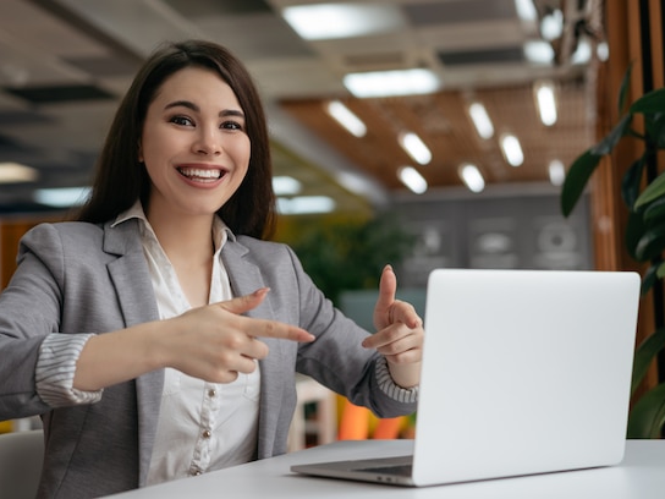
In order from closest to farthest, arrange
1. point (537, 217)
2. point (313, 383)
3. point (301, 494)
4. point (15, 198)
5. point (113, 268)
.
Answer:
point (301, 494), point (113, 268), point (313, 383), point (15, 198), point (537, 217)

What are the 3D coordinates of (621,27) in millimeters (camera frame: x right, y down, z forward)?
(917, -704, 3004)

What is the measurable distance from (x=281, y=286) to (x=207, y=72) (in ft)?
1.49

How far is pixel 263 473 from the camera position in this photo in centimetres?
131

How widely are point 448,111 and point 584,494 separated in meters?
9.52

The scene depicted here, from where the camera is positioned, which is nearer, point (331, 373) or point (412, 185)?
point (331, 373)

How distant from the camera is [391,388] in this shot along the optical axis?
1781mm

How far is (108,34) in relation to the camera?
658 cm

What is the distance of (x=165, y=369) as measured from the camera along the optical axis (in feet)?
5.59

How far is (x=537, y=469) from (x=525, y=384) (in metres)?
0.13

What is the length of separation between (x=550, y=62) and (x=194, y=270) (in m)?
7.05

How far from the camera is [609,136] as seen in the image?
242 cm

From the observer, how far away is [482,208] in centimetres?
1737

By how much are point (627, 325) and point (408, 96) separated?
833cm

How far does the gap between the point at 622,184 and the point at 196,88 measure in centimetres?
125

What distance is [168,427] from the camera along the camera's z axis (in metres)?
1.70

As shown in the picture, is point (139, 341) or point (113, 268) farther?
point (113, 268)

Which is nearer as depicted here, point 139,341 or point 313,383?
point 139,341

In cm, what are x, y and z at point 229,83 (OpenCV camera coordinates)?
(-21, -33, 187)

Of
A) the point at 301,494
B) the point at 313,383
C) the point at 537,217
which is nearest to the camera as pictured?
the point at 301,494

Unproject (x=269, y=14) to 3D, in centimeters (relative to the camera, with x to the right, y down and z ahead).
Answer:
(-45, -167, 668)

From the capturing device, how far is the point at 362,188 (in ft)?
48.0

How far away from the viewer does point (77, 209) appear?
1956 mm
